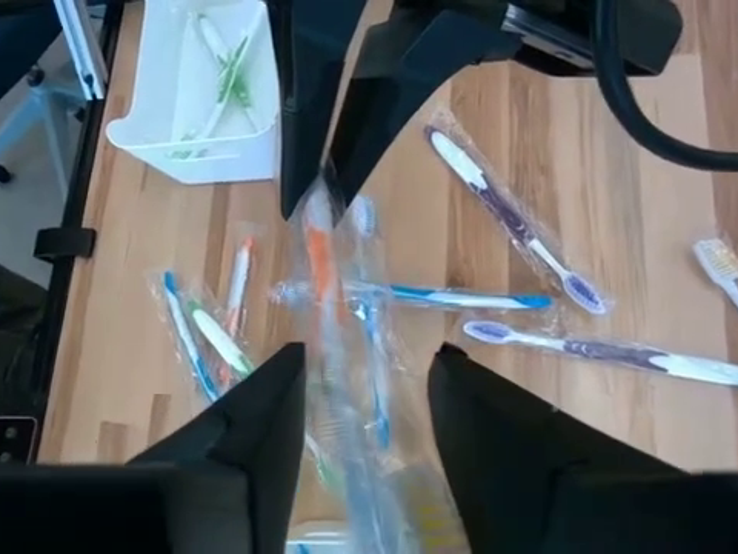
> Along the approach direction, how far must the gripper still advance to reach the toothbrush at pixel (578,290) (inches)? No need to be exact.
9in.
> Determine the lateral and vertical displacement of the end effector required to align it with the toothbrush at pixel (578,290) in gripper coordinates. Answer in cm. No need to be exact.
Right by 16cm, then down by 7cm.
